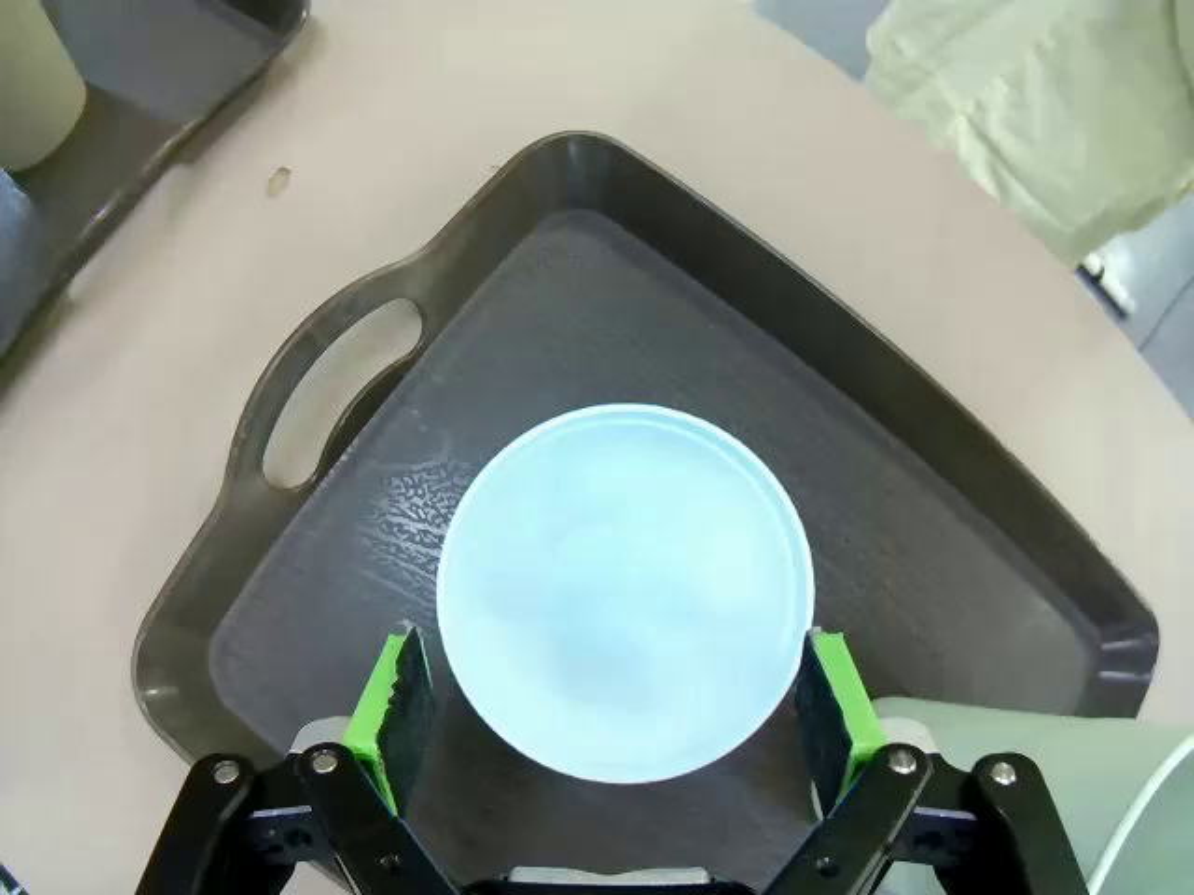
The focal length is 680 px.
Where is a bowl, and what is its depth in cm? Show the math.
Pixel: (627, 588)
Edges: (625, 405), (625, 784)
Apparent size = 784 − 405 = 379 px
Real size ≈ 11.1 cm
Depth = focal length × real size ÷ apparent size = 680 × 11.1 ÷ 379 = 19.9 cm
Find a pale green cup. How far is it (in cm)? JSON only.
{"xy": [1101, 761], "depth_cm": 11.6}
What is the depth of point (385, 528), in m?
0.236
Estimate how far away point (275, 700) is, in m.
0.220
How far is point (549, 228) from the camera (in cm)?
26.1
